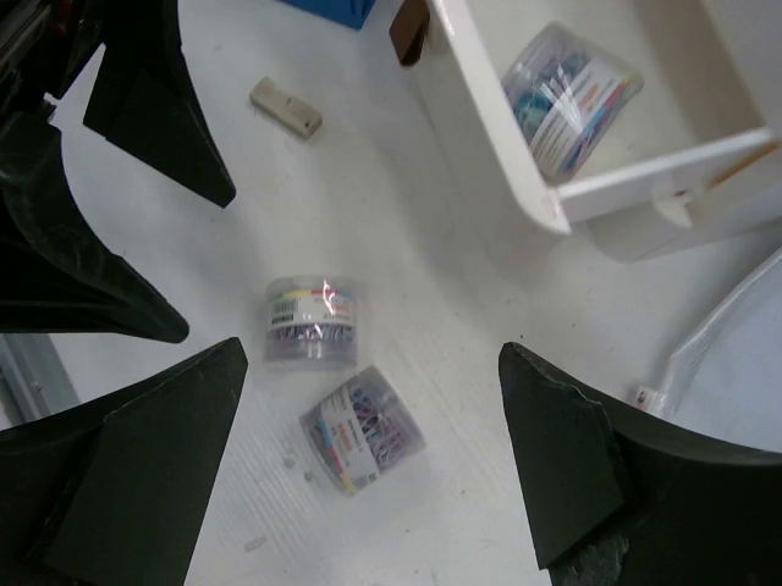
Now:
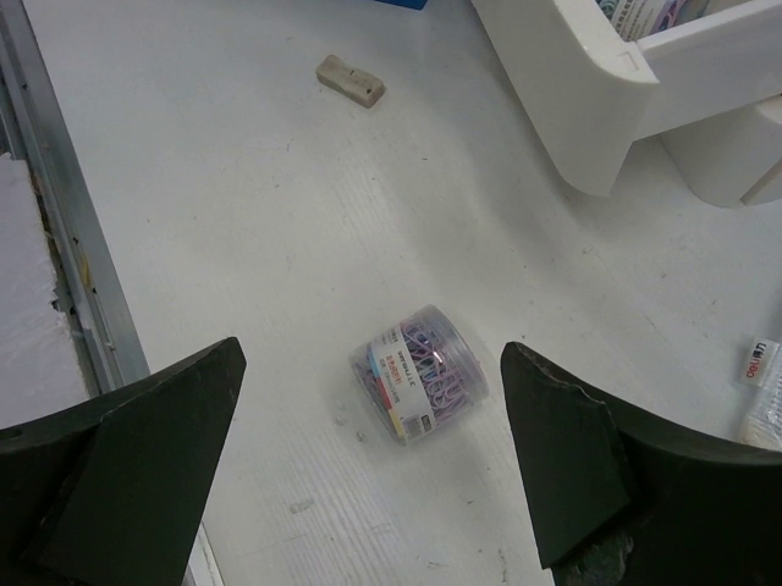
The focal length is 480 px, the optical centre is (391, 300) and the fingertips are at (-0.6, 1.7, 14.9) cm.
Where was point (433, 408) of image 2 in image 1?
[378, 465]
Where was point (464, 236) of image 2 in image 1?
[402, 283]
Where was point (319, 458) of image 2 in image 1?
[270, 499]
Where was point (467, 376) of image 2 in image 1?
[406, 435]
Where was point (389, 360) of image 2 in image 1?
[339, 428]
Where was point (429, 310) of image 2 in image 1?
[371, 372]
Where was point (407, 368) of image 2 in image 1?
[356, 436]
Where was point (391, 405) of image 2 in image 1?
[342, 468]
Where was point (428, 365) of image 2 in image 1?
[373, 424]
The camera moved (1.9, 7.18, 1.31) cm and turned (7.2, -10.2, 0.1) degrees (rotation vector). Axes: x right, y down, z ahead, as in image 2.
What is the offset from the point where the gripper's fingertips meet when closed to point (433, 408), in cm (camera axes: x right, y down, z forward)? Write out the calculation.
In image 1: (378, 465)
Lens distortion: small
With the camera's turn undone = (378, 465) rotated by (-7.2, 10.2, -0.1) degrees = (466, 538)
Shift in y = 538 - 408 = 130 px
Pixels from centre = 538 - 300 = 238 px
Depth = (focal length * move down - pixels from centre * move ahead) / shift = (480 * 7.18 - 238 * 1.31) / 130 = (3446.4 - 311.78) / 130 = 3134.62 / 130 = 24.1 cm
Right of the camera = (x - centre x) * depth / focal length = (433 - 391) * 24.1 / 480 = 2.1 cm
Down from the camera = (y - centre y) * depth / focal length = (408 - 300) * 24.1 / 480 = 5.4 cm
Offset = (right, down, depth) - fingertips = (2.1, 5.4, 24.1) - (-0.6, 1.7, 14.9) = (2.7, 3.7, 9.2) cm
Between the fingers? no
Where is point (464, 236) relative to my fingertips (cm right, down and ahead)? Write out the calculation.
In image 1: (402, 283)
Lens distortion: small
With the camera's turn undone = (402, 283) rotated by (-7.2, 10.2, -0.1) degrees = (489, 344)
Shift in y = 344 - 236 = 108 px
Pixels from centre = 344 - 300 = 44 px
Depth = (focal length * move down - pixels from centre * move ahead) / shift = (480 * 7.18 - 44 * 1.31) / 108 = (3446.4 - 57.64) / 108 = 3388.76 / 108 = 31.4 cm
Right of the camera = (x - centre x) * depth / focal length = (464 - 391) * 31.4 / 480 = 4.8 cm
Down from the camera = (y - centre y) * depth / focal length = (236 - 300) * 31.4 / 480 = -4.2 cm
Offset = (right, down, depth) - fingertips = (4.8, -4.2, 31.4) - (-0.6, 1.7, 14.9) = (5.4, -5.9, 16.5) cm
Between the fingers? no
